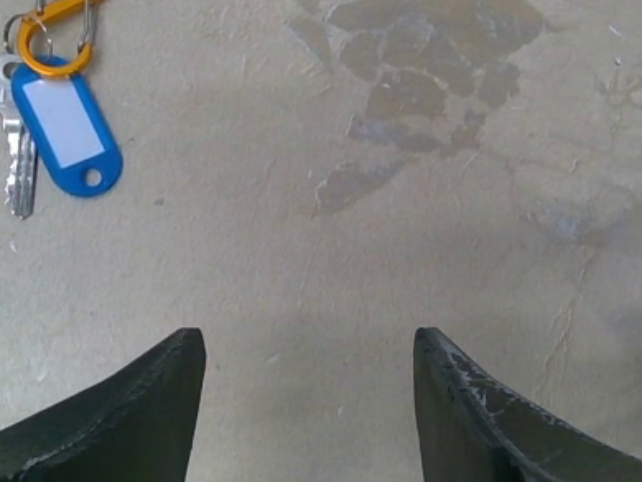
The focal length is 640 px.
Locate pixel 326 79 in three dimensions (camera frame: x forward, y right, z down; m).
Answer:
(0.226, 0.002, -0.057)

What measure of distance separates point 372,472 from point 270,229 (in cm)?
8.7

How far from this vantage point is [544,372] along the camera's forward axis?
0.730 ft

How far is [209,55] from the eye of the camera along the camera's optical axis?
0.221 metres

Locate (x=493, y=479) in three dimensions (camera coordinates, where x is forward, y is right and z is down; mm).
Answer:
(75, 20, 28)

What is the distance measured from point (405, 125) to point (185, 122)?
0.252ft

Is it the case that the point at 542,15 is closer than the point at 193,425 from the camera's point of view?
No

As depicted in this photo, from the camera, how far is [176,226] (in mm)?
211

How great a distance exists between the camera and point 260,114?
22.0 centimetres

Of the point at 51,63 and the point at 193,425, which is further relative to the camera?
the point at 51,63

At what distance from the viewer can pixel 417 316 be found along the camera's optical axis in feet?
0.717

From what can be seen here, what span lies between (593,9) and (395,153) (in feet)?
0.340

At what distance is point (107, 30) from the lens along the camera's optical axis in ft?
0.711

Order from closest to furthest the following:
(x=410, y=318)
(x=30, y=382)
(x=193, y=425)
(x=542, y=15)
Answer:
(x=193, y=425) → (x=30, y=382) → (x=410, y=318) → (x=542, y=15)

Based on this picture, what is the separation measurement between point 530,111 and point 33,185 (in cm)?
17.5

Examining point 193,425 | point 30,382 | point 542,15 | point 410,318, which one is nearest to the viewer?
point 193,425

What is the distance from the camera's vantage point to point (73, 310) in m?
0.202

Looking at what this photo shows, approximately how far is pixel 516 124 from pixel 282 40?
0.091 metres

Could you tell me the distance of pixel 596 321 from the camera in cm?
22.8

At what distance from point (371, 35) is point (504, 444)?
18.1 cm

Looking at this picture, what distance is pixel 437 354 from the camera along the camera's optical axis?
0.123 metres

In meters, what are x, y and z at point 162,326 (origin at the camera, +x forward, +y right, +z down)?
(0.205, -0.050, 0.027)
